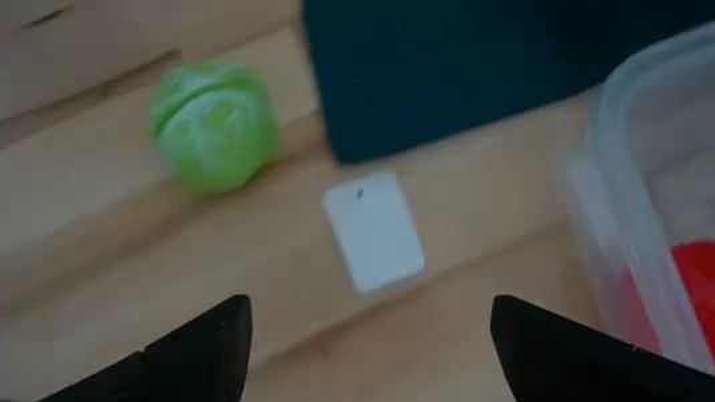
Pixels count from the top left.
<question>Straight-line distance, gripper fingertips to the small white block? Round it. Reply in plain English.</question>
<answer>roughly 9 centimetres</answer>
